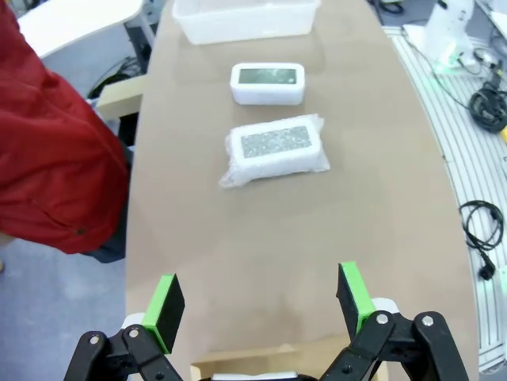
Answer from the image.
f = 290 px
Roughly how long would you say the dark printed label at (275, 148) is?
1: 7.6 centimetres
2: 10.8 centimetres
2: 10.8 centimetres
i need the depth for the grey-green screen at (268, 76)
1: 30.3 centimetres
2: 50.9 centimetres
2: 50.9 centimetres
